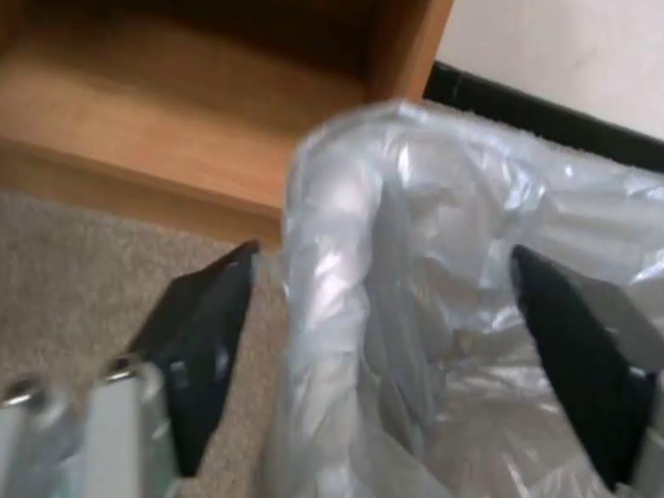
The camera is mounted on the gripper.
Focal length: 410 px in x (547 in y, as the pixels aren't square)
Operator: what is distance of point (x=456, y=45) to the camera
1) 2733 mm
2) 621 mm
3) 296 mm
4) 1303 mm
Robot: 2
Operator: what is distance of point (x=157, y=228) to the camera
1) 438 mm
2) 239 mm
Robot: 1
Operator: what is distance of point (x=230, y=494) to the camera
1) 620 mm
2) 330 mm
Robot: 2
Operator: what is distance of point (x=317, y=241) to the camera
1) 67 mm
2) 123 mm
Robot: 2
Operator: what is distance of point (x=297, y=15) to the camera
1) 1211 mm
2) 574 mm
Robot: 2
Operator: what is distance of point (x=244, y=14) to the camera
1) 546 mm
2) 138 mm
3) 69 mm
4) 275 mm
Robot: 1
